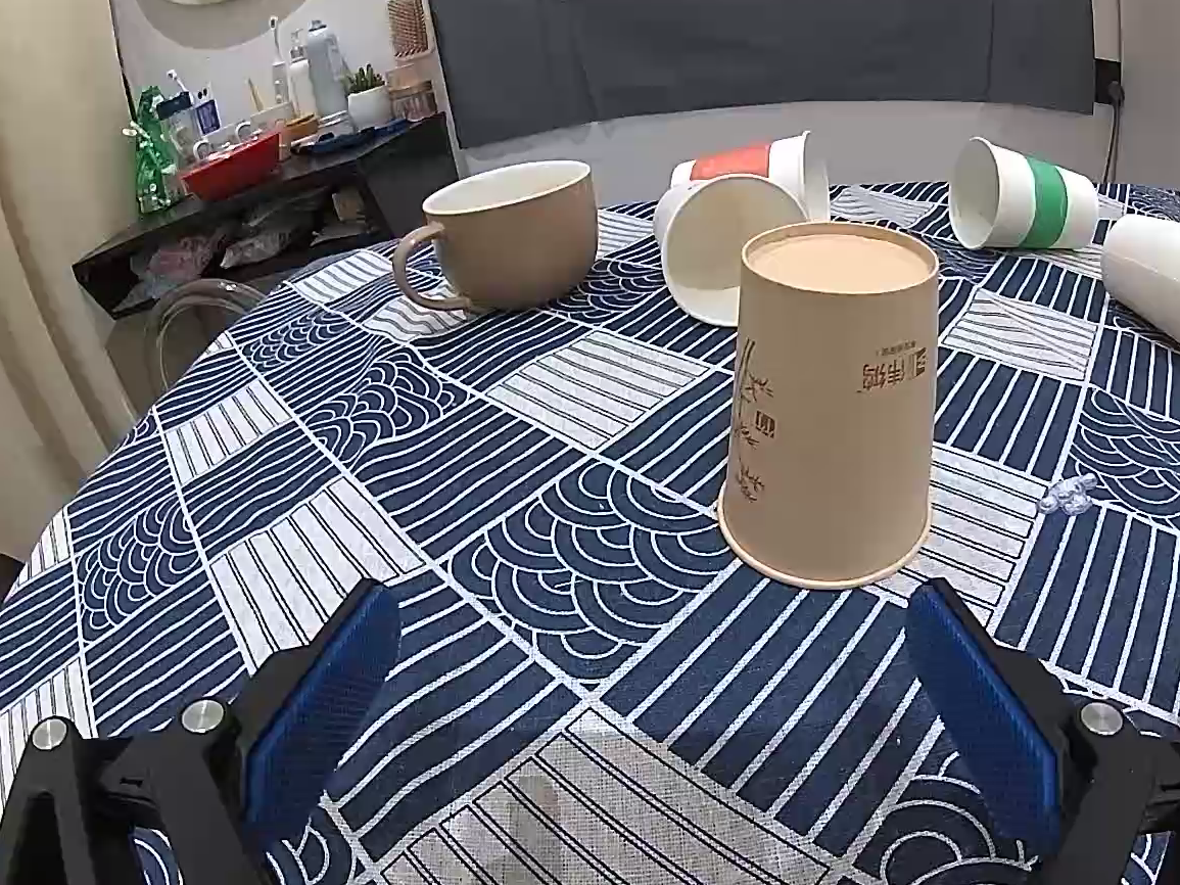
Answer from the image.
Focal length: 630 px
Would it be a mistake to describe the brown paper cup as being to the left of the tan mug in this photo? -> yes
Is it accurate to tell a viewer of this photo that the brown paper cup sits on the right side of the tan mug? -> yes
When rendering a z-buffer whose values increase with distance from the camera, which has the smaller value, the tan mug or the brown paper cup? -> the brown paper cup
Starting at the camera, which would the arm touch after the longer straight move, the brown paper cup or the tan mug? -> the tan mug
